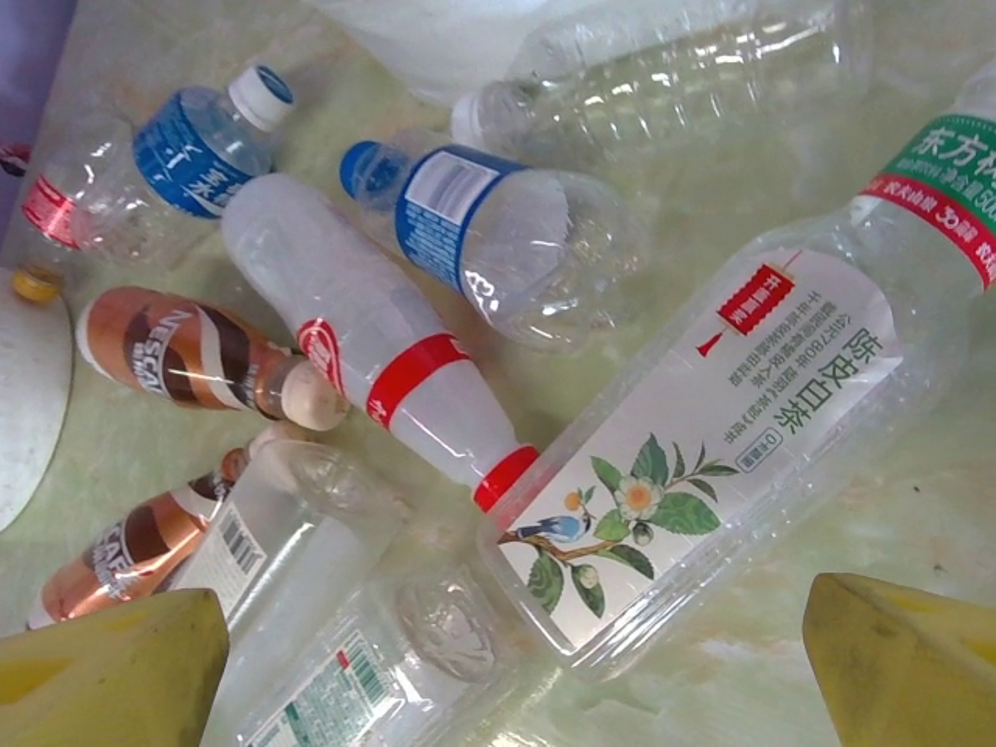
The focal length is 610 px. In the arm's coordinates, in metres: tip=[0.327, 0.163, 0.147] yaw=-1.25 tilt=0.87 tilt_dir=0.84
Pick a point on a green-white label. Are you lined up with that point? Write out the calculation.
Green-white label: pixel (942, 178)
Where the gripper would land if lowered straight down: (662, 586)
Offset right in the picture ≈ 0.077 m
Offset up in the picture ≈ 0.095 m
Picture right, in the arm's axes = (cos(yaw), sin(yaw)) = (cos(-1.25), sin(-1.25)) = (0.315, -0.949)
Picture up, in the arm's axes = (-sin(yaw), cos(yaw)) = (0.949, 0.315)
Move = offset right × picture right + offset up × picture up = 0.077 × (0.315, -0.949) + 0.095 × (0.949, 0.315) = (0.114, -0.043) m
Target = tip + move = (0.327, 0.163) + (0.114, -0.043) = (0.441, 0.120) m
Length of the move = √(0.114² + (-0.043)²) = 0.122 m
Lined up (within 0.02 m)? 0.122 ≥ 0.02, so no
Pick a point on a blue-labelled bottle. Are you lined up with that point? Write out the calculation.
Blue-labelled bottle: pixel (545, 249)
Where the gripper would land if lowered straight down: (662, 586)
Offset right in the picture ≈ -0.032 m
Offset up in the picture ≈ 0.107 m
Picture right, in the arm's axes = (cos(yaw), sin(yaw)) = (cos(-1.25), sin(-1.25)) = (0.315, -0.949)
Picture up, in the arm's axes = (-sin(yaw), cos(yaw)) = (0.949, 0.315)
Move = offset right × picture right + offset up × picture up = -0.032 × (0.315, -0.949) + 0.107 × (0.949, 0.315) = (0.091, 0.064) m
Target = tip + move = (0.327, 0.163) + (0.091, 0.064) = (0.418, 0.227) m
Length of the move = √(0.091² + 0.064²) = 0.111 m
Lined up (within 0.02 m)? 0.111 ≥ 0.02, so no
